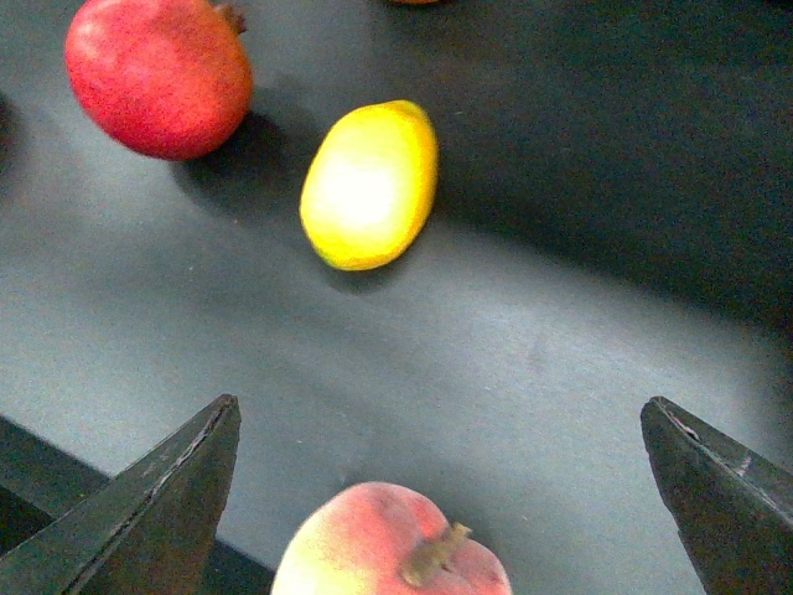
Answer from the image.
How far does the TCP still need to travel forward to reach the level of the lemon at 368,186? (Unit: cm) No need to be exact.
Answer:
The lemon at 368,186: 12 cm.
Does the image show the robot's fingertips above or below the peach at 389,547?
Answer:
The robot's fingertips appear above the peach at 389,547 in the image.
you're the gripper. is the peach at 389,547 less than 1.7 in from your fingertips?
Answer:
No
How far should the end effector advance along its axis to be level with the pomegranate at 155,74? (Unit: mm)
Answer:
The pomegranate at 155,74 is 155 mm ahead.
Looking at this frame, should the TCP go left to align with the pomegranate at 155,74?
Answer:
Yes
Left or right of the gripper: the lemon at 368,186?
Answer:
I'd say left.
